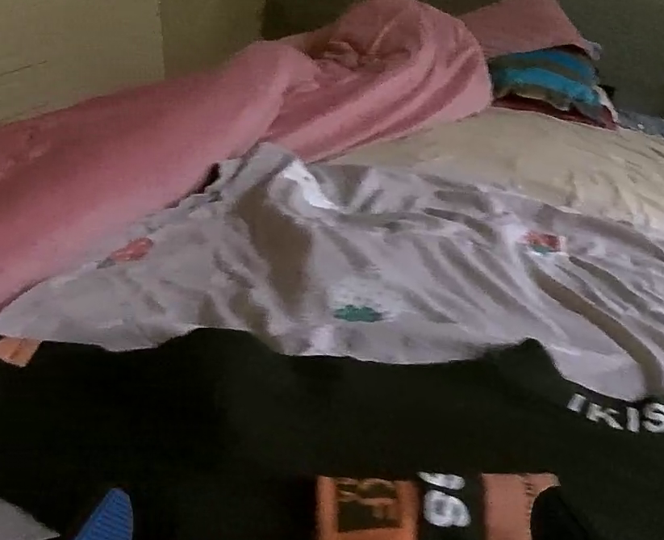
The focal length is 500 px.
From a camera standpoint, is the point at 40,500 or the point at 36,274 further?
the point at 36,274

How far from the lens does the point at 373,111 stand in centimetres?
92.7

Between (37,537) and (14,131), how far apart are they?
72.3 centimetres

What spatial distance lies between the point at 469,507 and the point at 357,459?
6.1 cm

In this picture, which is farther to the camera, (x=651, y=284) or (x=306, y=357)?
(x=651, y=284)

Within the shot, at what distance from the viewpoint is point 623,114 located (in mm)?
1495

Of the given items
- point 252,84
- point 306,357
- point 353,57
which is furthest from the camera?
point 353,57

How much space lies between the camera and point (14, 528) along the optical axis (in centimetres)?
20.4

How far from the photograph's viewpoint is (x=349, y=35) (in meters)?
1.235

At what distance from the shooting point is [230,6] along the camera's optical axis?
2213mm

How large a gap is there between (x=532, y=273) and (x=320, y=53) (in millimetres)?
1039

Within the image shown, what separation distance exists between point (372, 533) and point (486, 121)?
118.4cm

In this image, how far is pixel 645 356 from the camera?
1.056 feet

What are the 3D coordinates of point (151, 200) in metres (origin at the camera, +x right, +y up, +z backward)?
(-0.211, 0.087, -0.555)

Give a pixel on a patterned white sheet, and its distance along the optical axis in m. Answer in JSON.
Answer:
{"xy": [417, 261], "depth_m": 0.443}

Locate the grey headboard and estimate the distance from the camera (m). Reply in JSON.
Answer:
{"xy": [578, 2], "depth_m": 1.515}

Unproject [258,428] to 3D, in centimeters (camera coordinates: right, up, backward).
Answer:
(-3.9, -8.2, -24.8)

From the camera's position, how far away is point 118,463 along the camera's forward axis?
241mm

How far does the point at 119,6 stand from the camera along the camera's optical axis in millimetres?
2137
